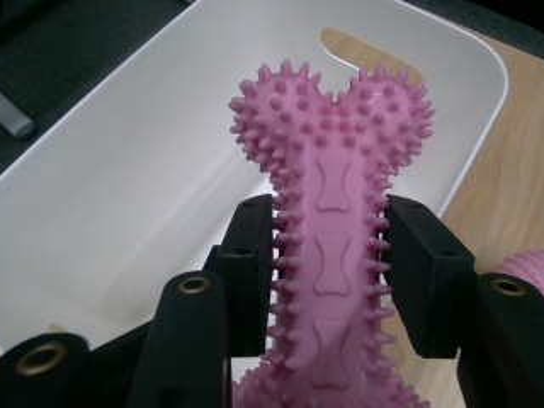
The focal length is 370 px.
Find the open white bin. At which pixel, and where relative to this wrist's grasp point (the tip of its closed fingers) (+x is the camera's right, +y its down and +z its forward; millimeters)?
(102, 170), offset (-120, -28, 120)

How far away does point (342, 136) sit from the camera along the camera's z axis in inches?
3.30

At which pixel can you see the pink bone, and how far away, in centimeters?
(330, 213), 8.0 centimeters

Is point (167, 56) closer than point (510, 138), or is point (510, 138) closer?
point (167, 56)

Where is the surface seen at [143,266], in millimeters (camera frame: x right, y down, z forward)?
(-103, 50, 302)

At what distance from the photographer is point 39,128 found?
1208mm

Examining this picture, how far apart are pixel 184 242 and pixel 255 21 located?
0.590ft

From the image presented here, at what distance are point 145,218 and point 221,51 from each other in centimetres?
13.6

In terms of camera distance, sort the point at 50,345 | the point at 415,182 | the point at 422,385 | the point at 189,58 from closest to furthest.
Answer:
the point at 50,345
the point at 189,58
the point at 422,385
the point at 415,182

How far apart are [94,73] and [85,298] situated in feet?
4.067

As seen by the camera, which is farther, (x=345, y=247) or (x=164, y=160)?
(x=164, y=160)

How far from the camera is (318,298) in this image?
75 mm

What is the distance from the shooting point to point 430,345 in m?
0.074

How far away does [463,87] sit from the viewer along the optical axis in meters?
0.216

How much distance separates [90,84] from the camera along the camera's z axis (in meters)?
1.265

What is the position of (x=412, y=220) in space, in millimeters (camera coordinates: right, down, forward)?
(32, 4, 82)

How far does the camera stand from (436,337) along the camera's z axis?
0.239 feet

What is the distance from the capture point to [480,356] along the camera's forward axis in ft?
0.208

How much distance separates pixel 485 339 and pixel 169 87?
22.9cm
